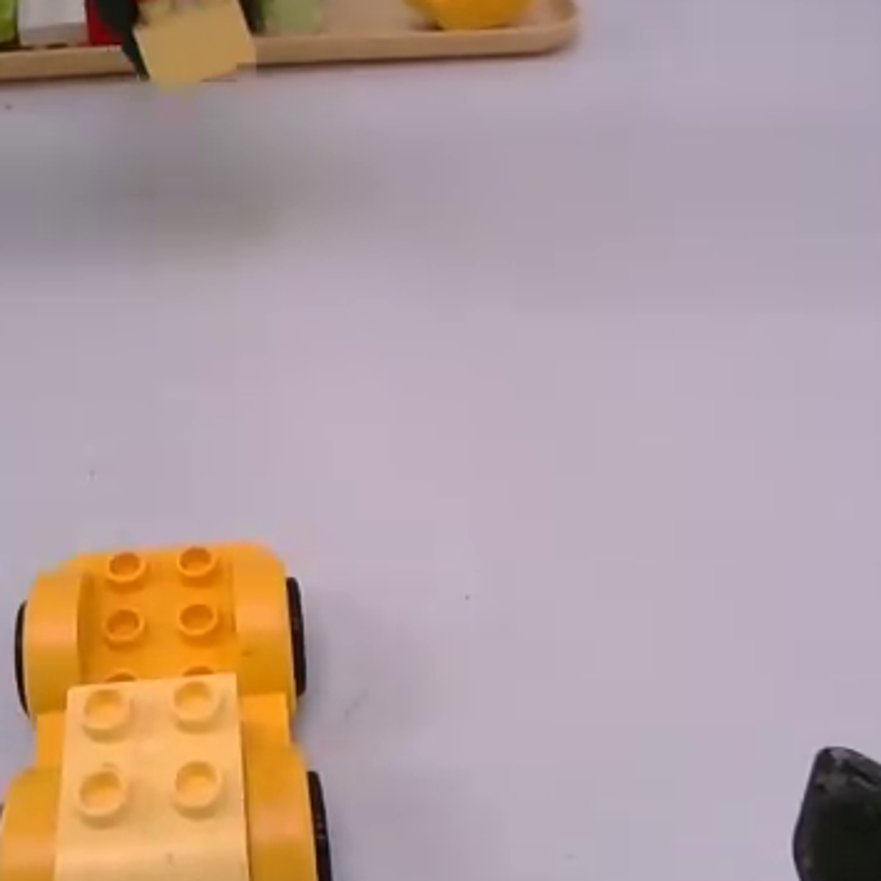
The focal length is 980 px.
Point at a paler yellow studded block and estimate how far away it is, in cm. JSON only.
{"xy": [155, 825], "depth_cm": 16.5}
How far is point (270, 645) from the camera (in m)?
0.20
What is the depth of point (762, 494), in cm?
27.1
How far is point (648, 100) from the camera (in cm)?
44.2
